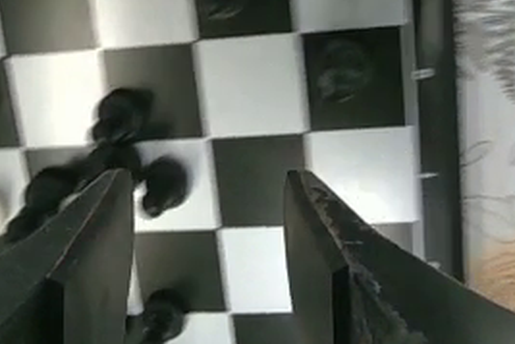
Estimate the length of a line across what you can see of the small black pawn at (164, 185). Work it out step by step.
Physical size ~ 1.8 cm
Edge pixels: (164, 157), (164, 211)
Size in pixels = 211 - 157 = 54 px
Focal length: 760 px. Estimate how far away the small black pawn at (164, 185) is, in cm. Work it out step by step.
Distance = focal length * physical size / size in pixels = 760 * 1.8 / 54 = 25.3 cm
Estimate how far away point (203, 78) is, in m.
0.237
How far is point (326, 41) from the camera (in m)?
0.227
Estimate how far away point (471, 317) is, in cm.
7.7
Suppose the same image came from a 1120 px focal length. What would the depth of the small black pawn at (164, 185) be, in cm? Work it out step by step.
Distance = focal length * physical size / size in pixels = 1120 * 1.8 / 54 = 37.3 cm
